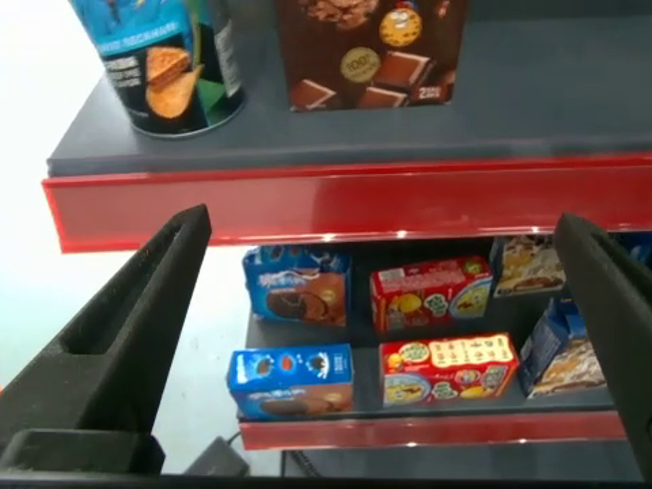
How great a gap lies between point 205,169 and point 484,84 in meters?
0.17

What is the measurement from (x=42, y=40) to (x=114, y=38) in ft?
8.21

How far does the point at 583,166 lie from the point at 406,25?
0.11 m

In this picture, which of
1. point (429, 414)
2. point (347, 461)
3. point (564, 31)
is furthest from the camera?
point (347, 461)

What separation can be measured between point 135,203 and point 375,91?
0.476ft

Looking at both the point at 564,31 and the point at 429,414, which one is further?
the point at 429,414

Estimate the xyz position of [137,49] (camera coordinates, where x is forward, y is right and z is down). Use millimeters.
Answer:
(215, -89, -93)

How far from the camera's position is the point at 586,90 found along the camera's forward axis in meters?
0.25

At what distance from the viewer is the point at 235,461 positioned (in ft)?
3.29

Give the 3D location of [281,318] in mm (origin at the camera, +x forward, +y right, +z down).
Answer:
(631, -61, 105)

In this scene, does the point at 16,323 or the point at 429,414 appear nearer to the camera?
the point at 429,414

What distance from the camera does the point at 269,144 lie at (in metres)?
0.24

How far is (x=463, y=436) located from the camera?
0.54 metres

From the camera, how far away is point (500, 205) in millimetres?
226

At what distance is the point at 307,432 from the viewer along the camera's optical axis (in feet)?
1.80

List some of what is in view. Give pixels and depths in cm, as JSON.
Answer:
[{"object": "shelf", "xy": [457, 204], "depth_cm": 22.7}]

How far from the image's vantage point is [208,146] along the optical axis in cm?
24.3

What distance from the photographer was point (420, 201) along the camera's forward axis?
0.23 m
